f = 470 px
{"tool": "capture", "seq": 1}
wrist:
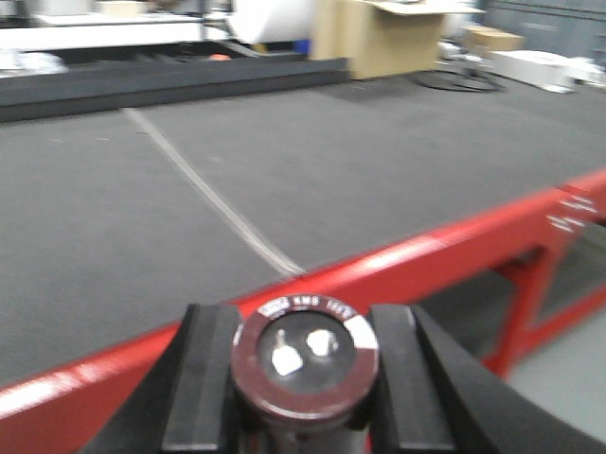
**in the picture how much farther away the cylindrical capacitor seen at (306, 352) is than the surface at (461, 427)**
~0.8 inches

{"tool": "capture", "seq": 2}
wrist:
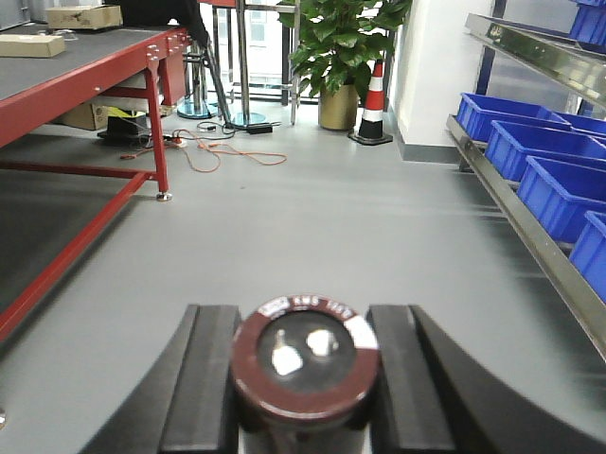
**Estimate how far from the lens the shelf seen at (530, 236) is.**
~62.0 inches

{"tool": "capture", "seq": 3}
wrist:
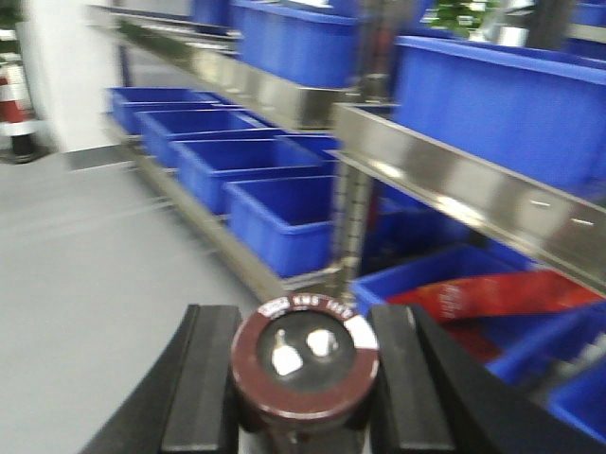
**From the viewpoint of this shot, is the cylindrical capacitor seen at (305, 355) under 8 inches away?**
Yep

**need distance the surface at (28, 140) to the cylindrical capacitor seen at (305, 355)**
~118.2 inches

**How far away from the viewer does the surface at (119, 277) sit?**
~70.0 inches

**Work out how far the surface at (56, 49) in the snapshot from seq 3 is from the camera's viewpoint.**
~91.9 inches

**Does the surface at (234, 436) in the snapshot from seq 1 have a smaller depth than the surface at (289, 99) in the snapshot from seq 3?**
Yep

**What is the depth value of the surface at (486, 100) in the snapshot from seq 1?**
~54.5 inches

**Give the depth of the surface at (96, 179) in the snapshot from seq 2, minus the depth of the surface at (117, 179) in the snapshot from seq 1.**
63.0 inches

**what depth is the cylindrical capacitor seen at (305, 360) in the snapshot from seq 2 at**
~3.7 inches

